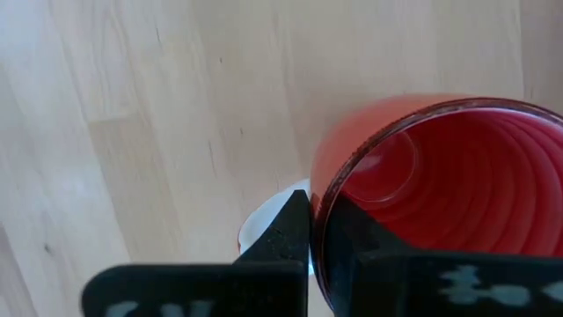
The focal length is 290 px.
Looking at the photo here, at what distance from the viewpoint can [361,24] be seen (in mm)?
169

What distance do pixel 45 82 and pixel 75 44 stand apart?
35mm

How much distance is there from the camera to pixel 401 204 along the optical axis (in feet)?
0.492

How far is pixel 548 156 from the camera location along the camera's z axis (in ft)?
0.330

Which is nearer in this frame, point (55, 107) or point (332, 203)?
point (332, 203)

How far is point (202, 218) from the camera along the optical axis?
199 mm

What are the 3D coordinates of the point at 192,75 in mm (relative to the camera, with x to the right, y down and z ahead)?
(-58, -54, 183)

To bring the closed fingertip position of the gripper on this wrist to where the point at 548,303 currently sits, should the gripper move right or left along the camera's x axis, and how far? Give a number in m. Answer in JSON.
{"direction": "right", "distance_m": 0.024}

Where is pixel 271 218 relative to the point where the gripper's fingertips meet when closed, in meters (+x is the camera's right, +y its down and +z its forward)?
(-0.018, 0.022, 0.086)

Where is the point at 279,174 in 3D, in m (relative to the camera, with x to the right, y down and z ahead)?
(-0.002, 0.010, 0.189)

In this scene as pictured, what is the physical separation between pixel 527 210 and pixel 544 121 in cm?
4.6

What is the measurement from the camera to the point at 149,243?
206mm

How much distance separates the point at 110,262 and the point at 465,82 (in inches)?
10.71

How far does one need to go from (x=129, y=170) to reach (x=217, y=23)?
0.378ft

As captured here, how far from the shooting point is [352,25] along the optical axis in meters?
0.170

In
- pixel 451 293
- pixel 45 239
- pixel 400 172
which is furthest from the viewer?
pixel 45 239

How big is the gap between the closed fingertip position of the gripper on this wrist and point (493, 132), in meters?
0.081

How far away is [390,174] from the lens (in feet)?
0.517

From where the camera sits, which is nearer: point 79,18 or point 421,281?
point 421,281

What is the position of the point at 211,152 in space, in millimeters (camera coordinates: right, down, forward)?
(-47, -5, 191)

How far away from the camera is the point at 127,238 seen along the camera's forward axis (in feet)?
0.680

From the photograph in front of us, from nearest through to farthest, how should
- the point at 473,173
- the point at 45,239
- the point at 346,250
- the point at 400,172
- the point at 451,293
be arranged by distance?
the point at 451,293 → the point at 346,250 → the point at 473,173 → the point at 400,172 → the point at 45,239

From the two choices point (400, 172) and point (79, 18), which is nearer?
point (400, 172)

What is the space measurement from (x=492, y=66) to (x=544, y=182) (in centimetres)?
9.3

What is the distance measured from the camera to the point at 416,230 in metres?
0.137

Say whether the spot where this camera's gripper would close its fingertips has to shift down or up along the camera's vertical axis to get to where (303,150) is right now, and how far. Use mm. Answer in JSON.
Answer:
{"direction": "up", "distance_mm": 25}
